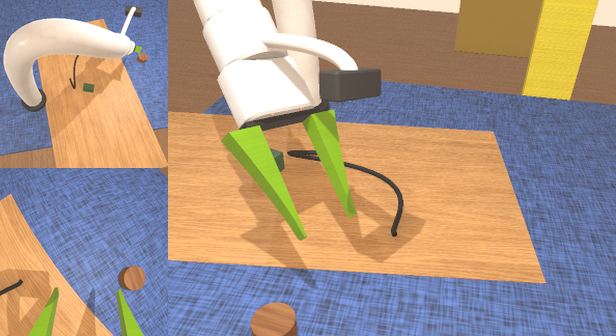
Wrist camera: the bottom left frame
Prompt: Any idea how far the cylinder located at (132, 278) is from pixel (80, 177) (millimetres)? Roughly is fine.
Response: 226 millimetres.

Prompt: Any idea how far pixel (64, 291) is from pixel (140, 184) (millimetres)? Roughly is fine.
Response: 288 millimetres.

Prompt: Any idea how far pixel (86, 320) is from pixel (135, 201) (millimetres)? Roughly is fine.
Response: 253 millimetres.

Prompt: Any idea how far pixel (142, 258) is from pixel (137, 175) (millimetres)? Roughly is fine.
Response: 217 millimetres.

